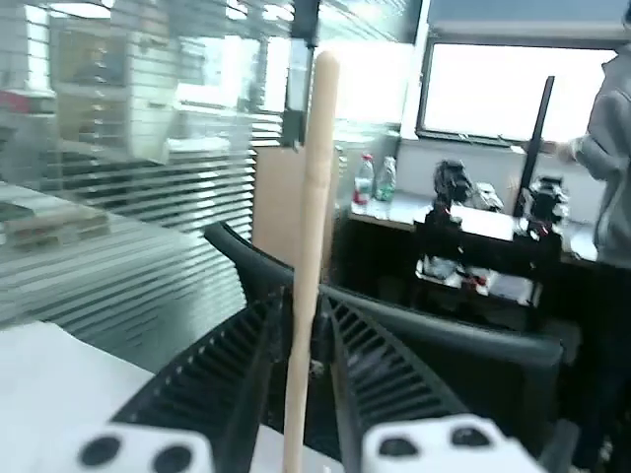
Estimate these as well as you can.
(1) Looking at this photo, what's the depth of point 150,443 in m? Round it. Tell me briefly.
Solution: It's 0.07 meters away.
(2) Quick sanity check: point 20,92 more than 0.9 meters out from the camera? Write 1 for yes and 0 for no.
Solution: 0
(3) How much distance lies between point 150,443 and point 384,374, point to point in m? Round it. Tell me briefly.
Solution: My estimate is 0.05 meters.
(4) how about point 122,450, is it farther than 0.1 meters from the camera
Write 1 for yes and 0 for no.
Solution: 0
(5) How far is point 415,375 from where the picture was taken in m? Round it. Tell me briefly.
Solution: I'd estimate 0.10 meters.
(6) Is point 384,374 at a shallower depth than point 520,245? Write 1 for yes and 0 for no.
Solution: 1
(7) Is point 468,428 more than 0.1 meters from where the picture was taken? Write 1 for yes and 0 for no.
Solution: 0
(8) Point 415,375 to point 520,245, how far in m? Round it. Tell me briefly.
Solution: I'd say 1.32 meters.
